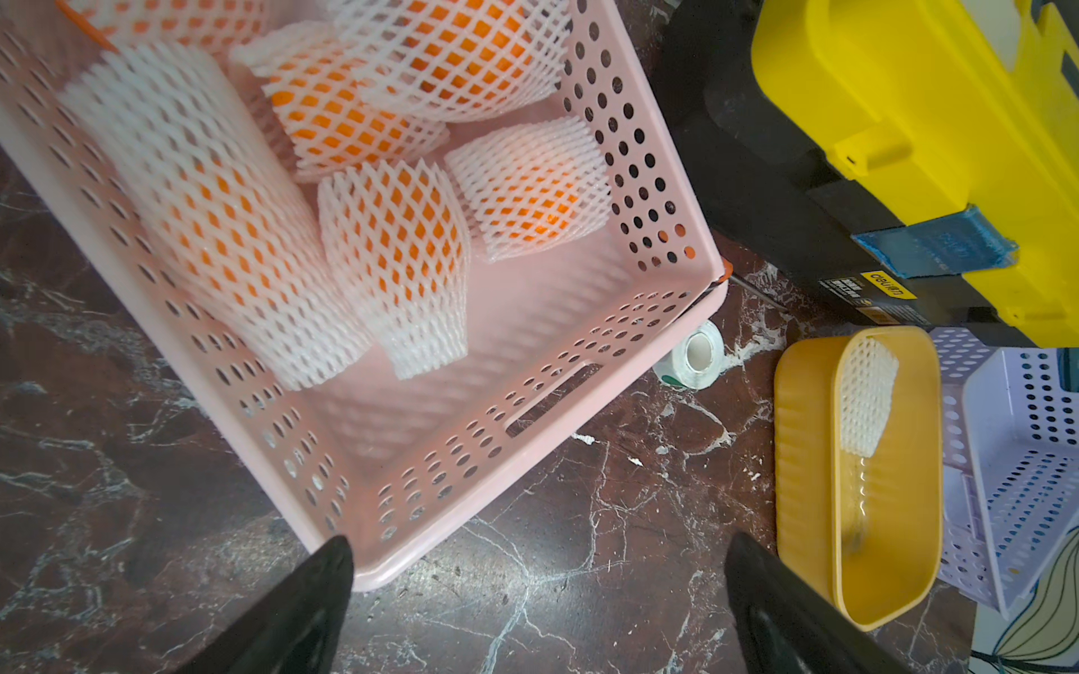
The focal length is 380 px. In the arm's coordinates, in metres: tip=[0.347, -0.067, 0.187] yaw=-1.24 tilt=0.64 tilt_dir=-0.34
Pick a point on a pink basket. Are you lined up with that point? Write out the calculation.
Pink basket: pixel (525, 432)
Spot straight below the gripper: (431, 424)
Gap right in the image ≈ 0.037 m
Gap up in the image ≈ 0.005 m, ignoring height (the point only appears below the landing spot because of the viewpoint)
Image right, in the arm's axes = (cos(yaw), sin(yaw)) = (cos(-1.24), sin(-1.24)) = (0.325, -0.946)
Image up, in the arm's axes = (-sin(yaw), cos(yaw)) = (0.946, 0.325)
Move = gap right × image right + gap up × image up = 0.037 × (0.325, -0.946) + 0.005 × (0.946, 0.325) = (0.017, -0.033) m
New position = tip + move = (0.347, -0.067) + (0.017, -0.033) = (0.364, -0.100) m
Length of the move = √(0.017² + (-0.033)²) = 0.037 m
Lined up (within 0.02 m)? 0.037 ≥ 0.02, so no
